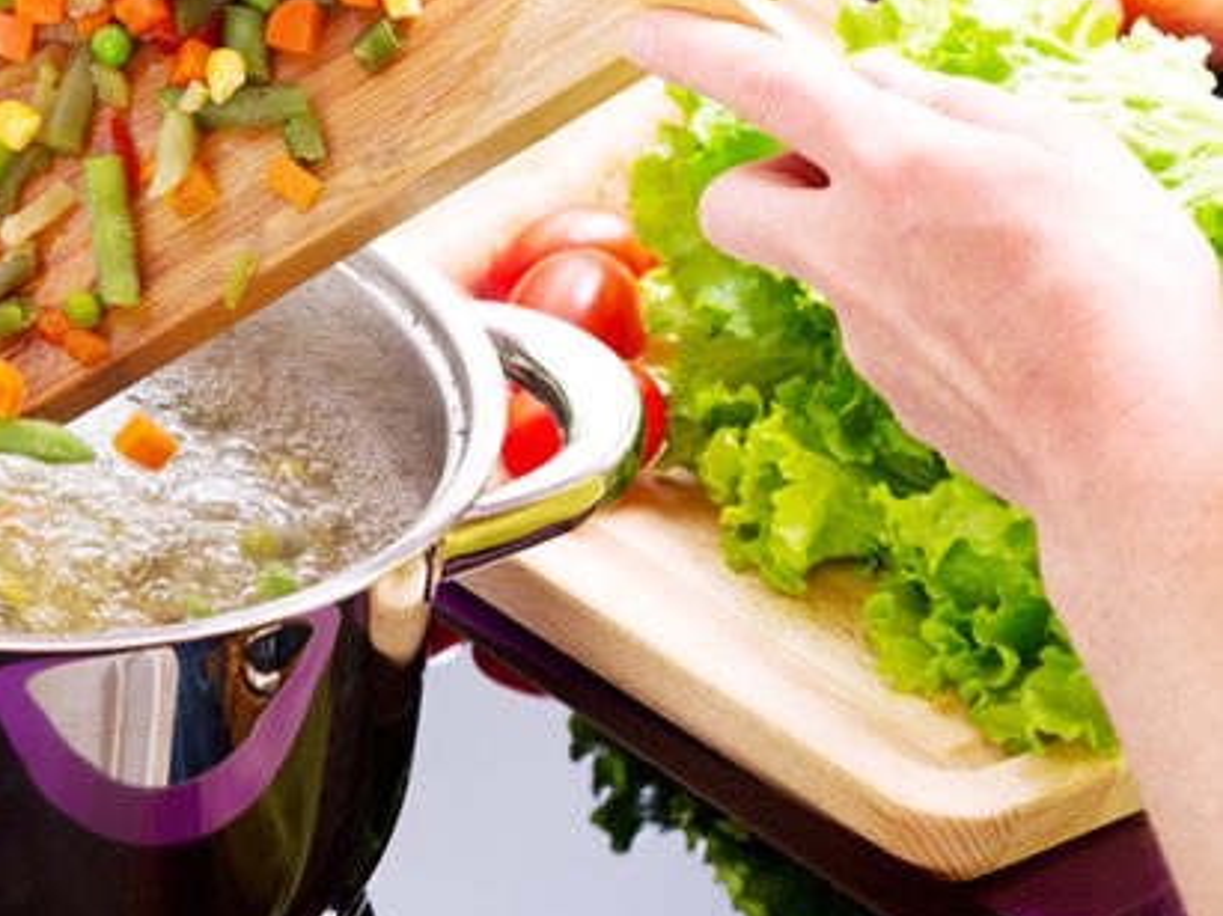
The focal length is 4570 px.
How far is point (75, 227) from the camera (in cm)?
96.3
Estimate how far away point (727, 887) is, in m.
0.99
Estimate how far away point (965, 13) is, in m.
1.12
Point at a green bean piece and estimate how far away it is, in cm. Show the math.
Location: (111, 230)
Opposite edges: (102, 153), (120, 307)
Apparent span = sqrt((120 - 102)^2 + (307 - 153)^2) = 155 px
Real span: about 3.2 cm
Depth = focal length * real span / apparent span = 4570 * 3.2 / 155 = 94.3 cm
